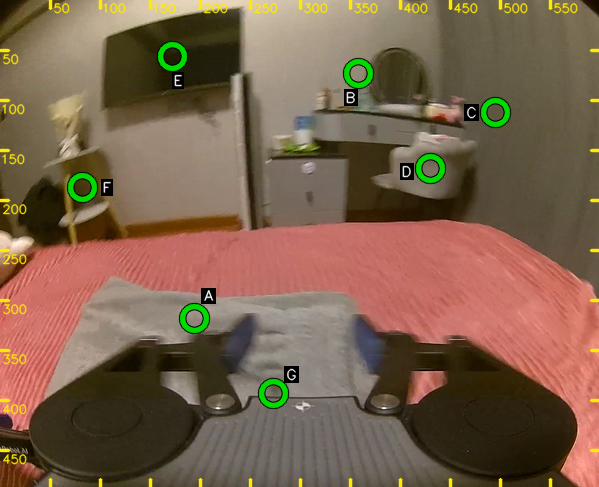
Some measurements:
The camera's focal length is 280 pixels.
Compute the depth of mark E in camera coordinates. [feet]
4.3
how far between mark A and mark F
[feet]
6.7
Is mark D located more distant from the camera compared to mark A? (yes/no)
yes
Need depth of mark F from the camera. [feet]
5.0
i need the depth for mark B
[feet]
5.0
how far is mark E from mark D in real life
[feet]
5.6
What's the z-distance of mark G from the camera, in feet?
0.7
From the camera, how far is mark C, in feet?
3.7
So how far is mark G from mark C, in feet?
5.5
